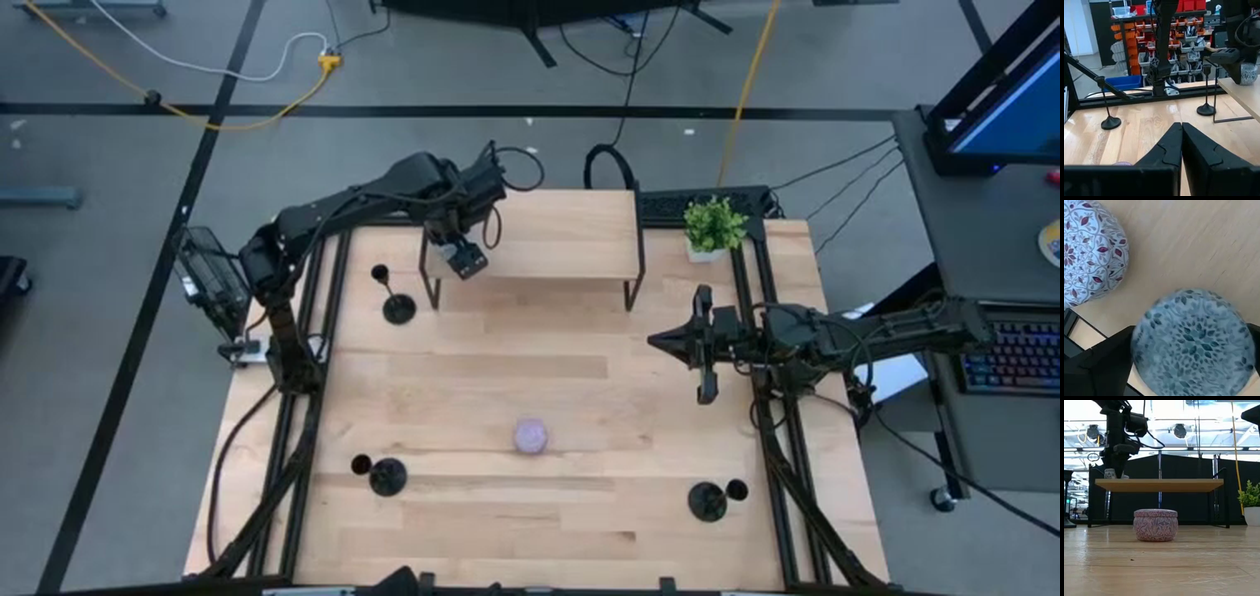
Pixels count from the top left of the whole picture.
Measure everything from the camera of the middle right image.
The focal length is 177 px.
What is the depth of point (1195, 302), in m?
0.071
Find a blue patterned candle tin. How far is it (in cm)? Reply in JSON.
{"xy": [1193, 342], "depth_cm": 7.2}
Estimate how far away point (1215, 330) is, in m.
0.071
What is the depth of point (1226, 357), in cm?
7.2
